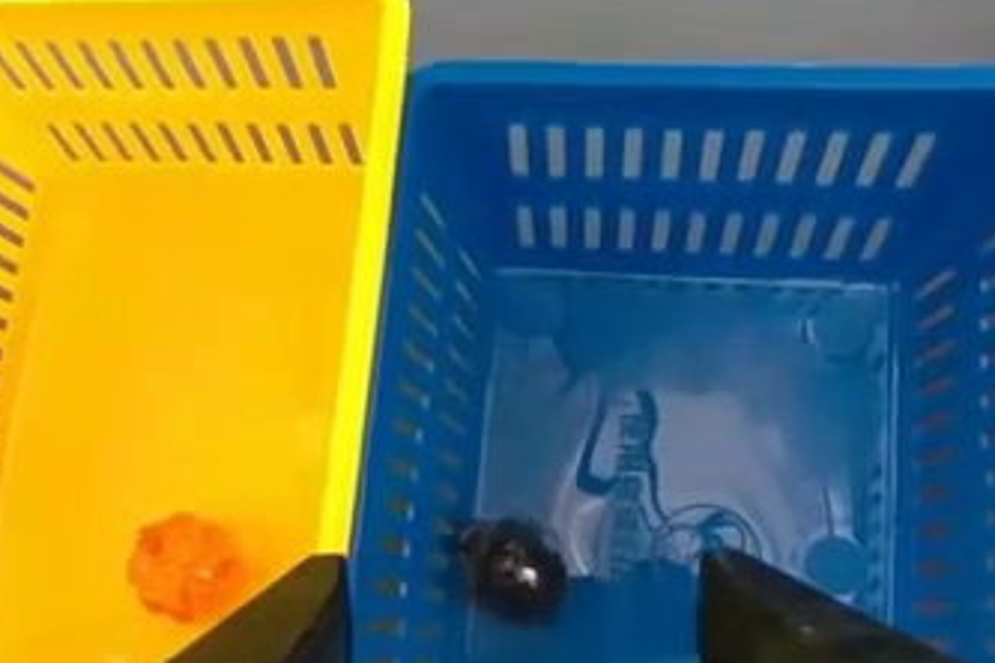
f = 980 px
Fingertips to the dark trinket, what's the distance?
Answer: 3.3 inches
